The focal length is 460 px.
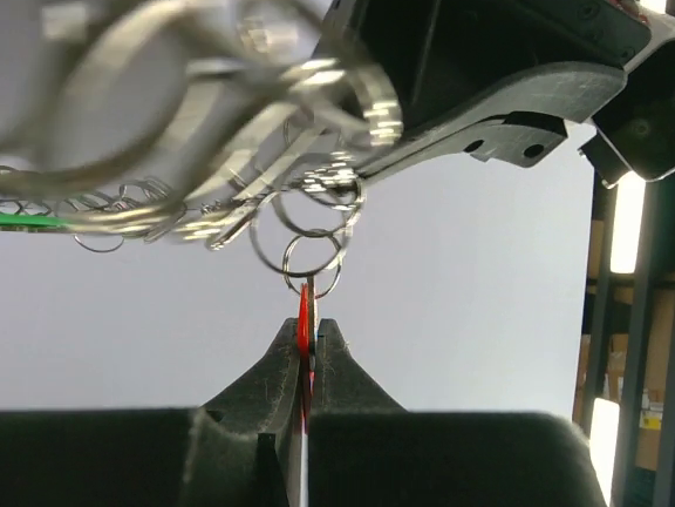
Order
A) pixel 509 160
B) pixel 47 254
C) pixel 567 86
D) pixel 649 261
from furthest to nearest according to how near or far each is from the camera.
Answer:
pixel 649 261 > pixel 47 254 > pixel 509 160 > pixel 567 86

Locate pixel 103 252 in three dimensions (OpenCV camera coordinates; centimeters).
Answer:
(-33.2, -0.1, 64.5)

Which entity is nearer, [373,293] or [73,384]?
[73,384]

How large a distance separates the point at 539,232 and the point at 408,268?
30.5cm

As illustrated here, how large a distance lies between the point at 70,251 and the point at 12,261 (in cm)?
7.1

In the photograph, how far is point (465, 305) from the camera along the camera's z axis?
2.744 ft

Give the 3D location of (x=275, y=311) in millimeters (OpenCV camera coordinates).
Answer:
(-98, 92, 727)

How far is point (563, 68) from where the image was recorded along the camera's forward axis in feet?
0.479

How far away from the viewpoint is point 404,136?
0.407 feet

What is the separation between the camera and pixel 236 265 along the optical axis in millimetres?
710

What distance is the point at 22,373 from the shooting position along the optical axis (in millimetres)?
599

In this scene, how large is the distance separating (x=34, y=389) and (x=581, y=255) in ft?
3.254

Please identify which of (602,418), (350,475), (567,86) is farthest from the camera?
(602,418)

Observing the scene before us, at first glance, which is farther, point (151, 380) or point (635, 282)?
point (635, 282)

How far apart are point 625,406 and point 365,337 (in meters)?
1.590

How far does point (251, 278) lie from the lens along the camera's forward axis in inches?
28.21

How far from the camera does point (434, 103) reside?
5.16 inches

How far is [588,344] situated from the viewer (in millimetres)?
2018

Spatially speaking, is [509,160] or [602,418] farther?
[602,418]

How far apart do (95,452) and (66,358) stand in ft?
2.296

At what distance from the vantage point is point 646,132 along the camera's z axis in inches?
7.42

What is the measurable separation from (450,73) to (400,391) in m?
0.710

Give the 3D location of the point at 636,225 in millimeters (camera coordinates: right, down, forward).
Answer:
(1209, -110, 1859)
